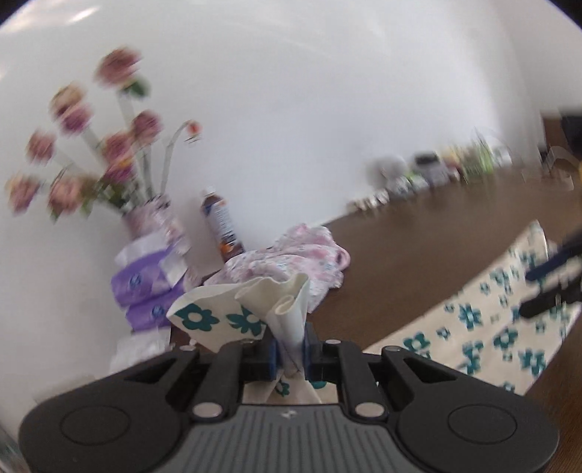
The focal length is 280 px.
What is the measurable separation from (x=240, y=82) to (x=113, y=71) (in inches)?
15.21

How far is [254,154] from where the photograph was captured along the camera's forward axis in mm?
709

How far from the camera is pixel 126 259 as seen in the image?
0.493m

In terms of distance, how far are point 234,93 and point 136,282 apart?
1.729ft

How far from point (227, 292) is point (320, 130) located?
676 mm

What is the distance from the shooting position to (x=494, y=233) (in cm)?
41.0

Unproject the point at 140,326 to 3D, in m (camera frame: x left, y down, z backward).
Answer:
(0.296, 0.169, -0.463)

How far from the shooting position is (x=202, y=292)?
0.184 meters

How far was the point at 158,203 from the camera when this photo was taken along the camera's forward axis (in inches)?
22.45

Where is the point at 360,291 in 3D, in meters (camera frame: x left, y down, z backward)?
(-0.106, 0.082, -0.407)

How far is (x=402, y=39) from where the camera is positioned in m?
0.755

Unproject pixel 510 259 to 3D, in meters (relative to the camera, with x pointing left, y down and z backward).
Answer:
(-0.307, 0.023, -0.296)

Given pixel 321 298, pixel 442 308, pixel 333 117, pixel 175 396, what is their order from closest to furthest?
pixel 175 396 < pixel 442 308 < pixel 321 298 < pixel 333 117

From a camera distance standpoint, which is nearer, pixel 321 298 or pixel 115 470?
pixel 115 470

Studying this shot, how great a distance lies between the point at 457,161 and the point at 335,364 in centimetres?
96.1

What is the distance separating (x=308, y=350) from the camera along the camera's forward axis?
0.366ft

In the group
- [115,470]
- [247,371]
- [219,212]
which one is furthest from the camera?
[219,212]

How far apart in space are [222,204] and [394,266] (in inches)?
16.60

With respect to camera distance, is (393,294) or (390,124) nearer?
(393,294)

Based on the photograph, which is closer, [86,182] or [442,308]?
[442,308]

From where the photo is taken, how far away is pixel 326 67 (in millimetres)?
714

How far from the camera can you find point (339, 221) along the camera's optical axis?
0.760 metres

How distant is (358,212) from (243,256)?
1.163 feet
